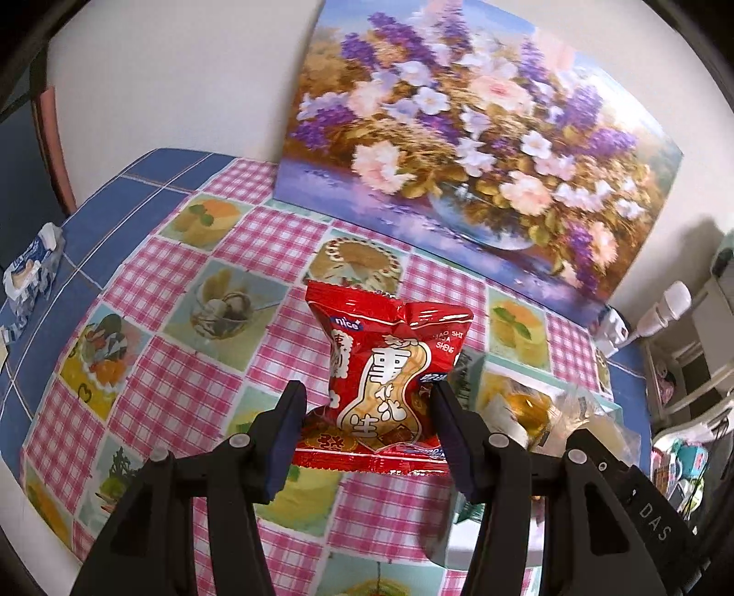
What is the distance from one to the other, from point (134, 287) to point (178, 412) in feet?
0.607

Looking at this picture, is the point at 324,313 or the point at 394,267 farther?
the point at 394,267

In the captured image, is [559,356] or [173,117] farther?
[173,117]

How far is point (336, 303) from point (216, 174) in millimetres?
494

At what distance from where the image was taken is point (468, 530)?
20.5cm

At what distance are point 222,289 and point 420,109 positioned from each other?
33.6 centimetres

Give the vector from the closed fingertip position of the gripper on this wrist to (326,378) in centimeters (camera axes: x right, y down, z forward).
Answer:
(-3.9, 2.8, 14.5)

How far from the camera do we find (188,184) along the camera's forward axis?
402 millimetres

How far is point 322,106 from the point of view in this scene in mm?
307

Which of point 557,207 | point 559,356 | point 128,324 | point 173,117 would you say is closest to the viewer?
point 128,324

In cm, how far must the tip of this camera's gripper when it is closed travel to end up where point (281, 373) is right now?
16.1

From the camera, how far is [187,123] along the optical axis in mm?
428

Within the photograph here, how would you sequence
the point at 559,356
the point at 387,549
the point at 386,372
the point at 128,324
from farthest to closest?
1. the point at 559,356
2. the point at 128,324
3. the point at 387,549
4. the point at 386,372

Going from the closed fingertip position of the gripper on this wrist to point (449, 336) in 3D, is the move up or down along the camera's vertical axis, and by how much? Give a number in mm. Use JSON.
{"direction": "up", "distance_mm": 27}

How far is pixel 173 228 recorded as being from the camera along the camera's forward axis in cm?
33.9

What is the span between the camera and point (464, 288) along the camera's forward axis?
15.15 inches

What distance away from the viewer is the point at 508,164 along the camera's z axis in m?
0.300

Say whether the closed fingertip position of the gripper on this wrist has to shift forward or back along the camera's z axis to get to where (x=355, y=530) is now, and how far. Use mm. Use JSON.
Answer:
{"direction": "forward", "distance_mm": 66}

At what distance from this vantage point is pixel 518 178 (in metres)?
0.307

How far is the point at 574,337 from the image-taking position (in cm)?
38.8

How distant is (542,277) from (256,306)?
1.357 ft

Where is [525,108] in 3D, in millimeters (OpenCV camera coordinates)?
(205, -266, 246)

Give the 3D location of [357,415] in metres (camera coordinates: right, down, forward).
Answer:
(-0.003, 0.038, 0.101)

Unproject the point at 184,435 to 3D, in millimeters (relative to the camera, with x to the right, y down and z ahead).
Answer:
(-171, 114, 208)

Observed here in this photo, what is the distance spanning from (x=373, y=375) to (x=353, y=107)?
14.29 inches

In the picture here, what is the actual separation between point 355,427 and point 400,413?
0.060ft

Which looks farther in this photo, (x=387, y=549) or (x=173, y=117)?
(x=173, y=117)
